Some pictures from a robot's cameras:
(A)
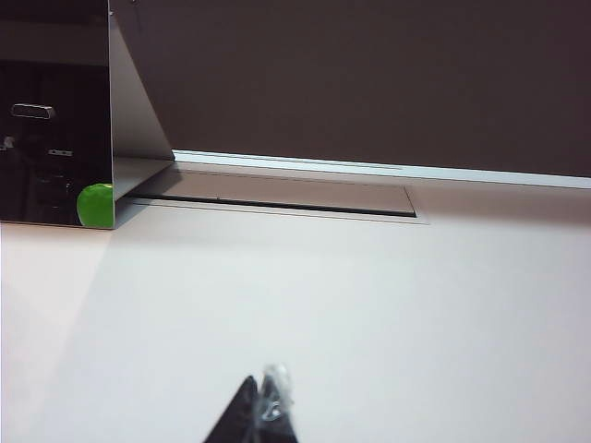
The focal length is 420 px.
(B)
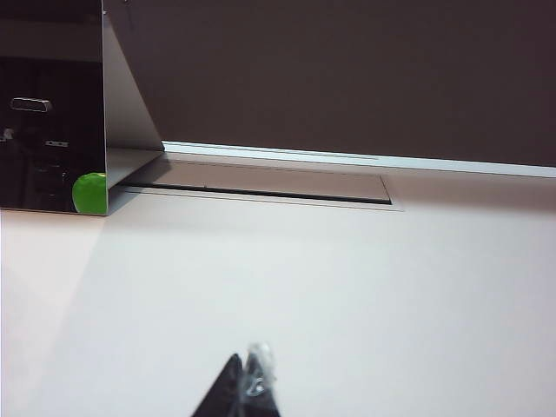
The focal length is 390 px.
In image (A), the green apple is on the left.
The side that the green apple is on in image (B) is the left.
